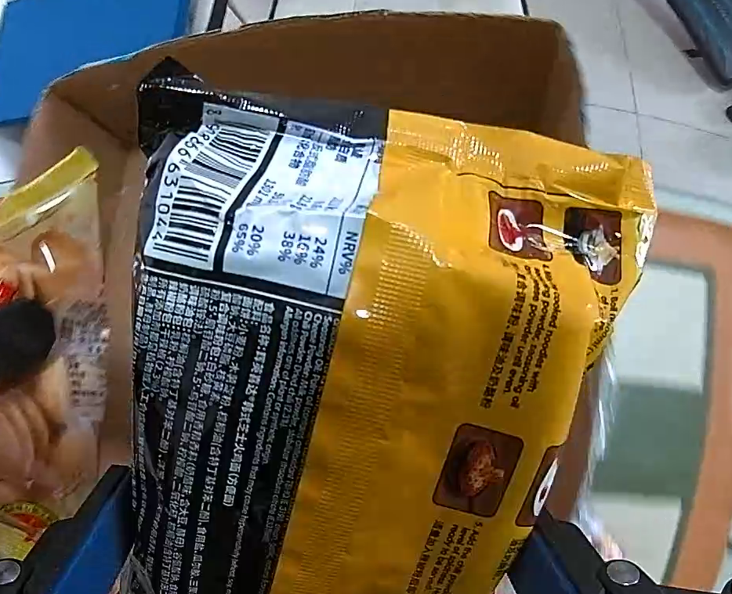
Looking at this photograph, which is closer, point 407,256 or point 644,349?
point 407,256

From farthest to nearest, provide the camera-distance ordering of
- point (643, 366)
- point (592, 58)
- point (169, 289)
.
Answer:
point (592, 58) → point (643, 366) → point (169, 289)

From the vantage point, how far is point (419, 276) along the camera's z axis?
0.076 meters

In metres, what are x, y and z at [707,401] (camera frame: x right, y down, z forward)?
(0.324, 0.088, 0.362)

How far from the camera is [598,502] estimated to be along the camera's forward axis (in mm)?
369

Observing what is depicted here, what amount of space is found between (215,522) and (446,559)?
4.6 centimetres

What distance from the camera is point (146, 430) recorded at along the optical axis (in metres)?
0.079

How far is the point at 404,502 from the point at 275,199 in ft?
0.191

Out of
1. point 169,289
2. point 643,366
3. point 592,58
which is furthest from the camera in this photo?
point 592,58

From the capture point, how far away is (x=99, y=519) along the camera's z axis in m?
0.077

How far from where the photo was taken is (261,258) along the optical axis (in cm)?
7.6

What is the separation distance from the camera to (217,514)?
8.2 cm

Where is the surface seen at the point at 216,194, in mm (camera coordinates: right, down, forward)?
(-25, -18, 79)

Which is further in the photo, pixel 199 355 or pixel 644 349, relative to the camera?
pixel 644 349

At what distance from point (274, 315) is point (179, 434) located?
0.094ft

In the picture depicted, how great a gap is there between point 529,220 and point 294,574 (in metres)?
0.083

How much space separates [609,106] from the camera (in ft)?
3.513

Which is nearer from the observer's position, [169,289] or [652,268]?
[169,289]

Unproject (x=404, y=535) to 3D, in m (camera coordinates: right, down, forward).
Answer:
(0.008, 0.044, 0.083)

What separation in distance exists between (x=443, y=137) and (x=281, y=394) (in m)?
0.058

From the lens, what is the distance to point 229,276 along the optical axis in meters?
0.076

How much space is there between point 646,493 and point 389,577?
1.293 ft

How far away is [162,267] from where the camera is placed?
75mm
